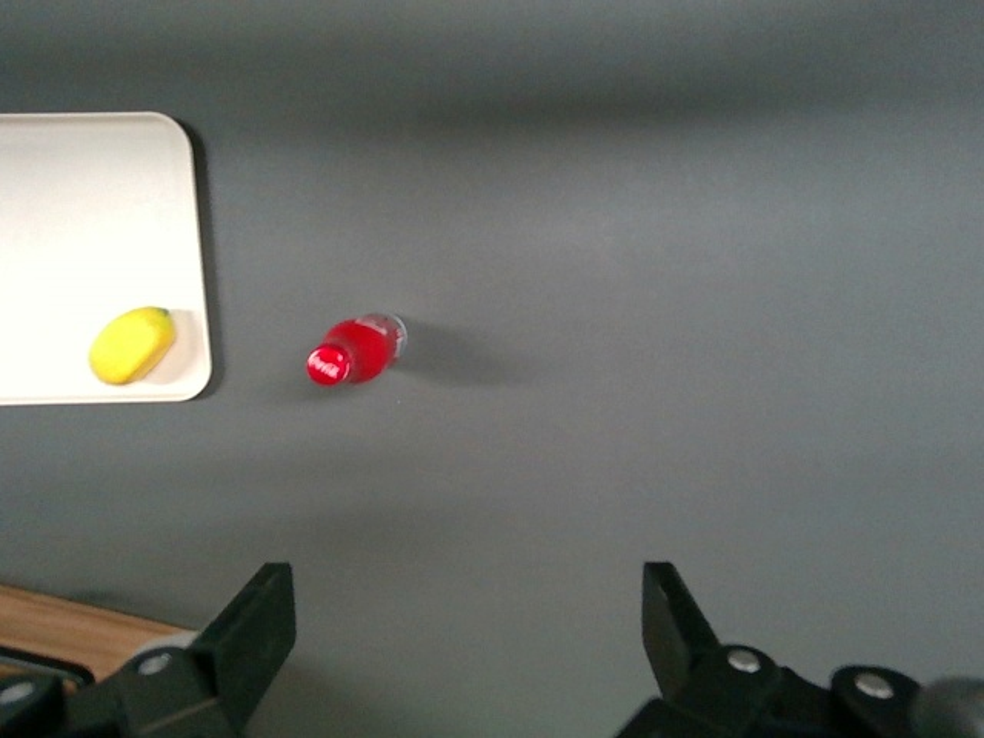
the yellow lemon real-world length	0.082 m
